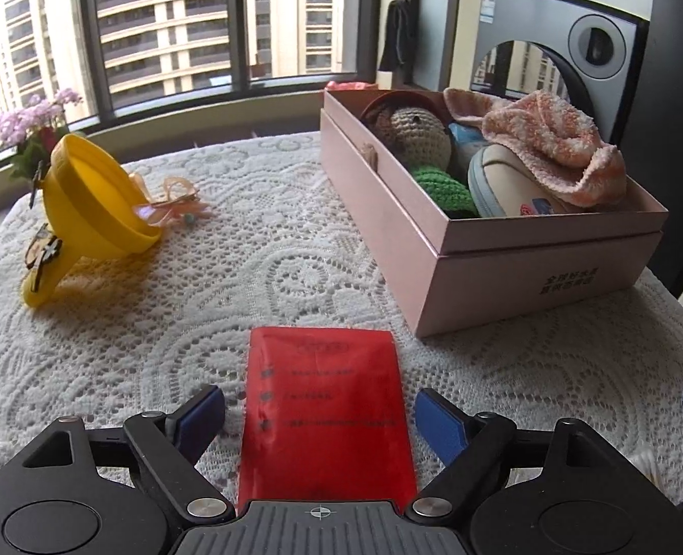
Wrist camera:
The distance from the camera to the spot at pixel [227, 329] is 19 centimeters.
The z-distance from the camera to the spot at pixel [576, 40] is 75 centimeters.
The spot at pixel [295, 22] sits 161 centimeters from the camera.
From the lens, the spot at pixel [162, 292] is about 20 centimeters away.
